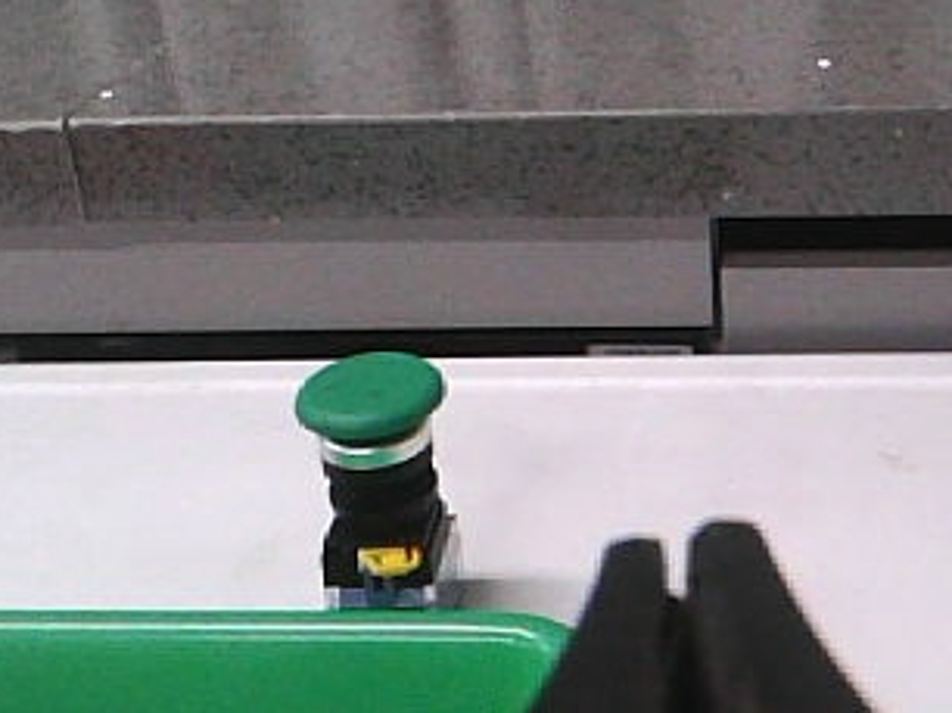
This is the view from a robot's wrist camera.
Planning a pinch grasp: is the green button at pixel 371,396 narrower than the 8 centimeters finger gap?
yes
